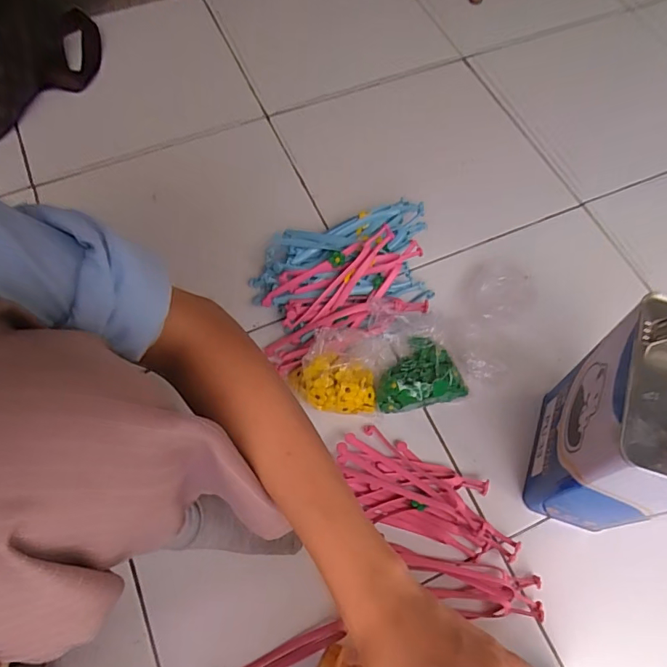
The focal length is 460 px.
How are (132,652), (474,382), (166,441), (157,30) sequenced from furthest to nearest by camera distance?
(157,30) → (474,382) → (132,652) → (166,441)

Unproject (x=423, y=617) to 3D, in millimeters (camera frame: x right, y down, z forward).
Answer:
(50, 158, 236)

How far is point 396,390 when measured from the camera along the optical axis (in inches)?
22.28

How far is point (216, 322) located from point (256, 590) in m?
0.363

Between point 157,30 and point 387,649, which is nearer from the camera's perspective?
point 387,649

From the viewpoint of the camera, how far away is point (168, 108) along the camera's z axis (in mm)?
934

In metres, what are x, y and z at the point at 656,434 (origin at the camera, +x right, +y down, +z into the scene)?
(0.259, 0.080, 0.340)

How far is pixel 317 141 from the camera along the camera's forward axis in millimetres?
922

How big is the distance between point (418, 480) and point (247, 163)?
584mm

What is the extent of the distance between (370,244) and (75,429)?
0.500m

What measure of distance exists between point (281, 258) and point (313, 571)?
40.9cm

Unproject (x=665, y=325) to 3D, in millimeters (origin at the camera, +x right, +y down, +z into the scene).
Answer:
(280, -6, 368)

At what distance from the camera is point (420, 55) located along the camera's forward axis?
1.092 metres

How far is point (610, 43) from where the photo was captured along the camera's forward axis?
92.7 cm

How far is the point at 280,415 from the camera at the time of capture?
0.283m

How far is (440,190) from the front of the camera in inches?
38.30

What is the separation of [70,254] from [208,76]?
75.3cm

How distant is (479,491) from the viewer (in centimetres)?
53.6

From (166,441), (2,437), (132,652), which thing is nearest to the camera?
(2,437)

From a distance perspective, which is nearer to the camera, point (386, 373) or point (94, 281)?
point (94, 281)

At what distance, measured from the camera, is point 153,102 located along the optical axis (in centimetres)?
94.3

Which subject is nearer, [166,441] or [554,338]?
[166,441]

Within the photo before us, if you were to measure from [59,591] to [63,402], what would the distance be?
0.243ft
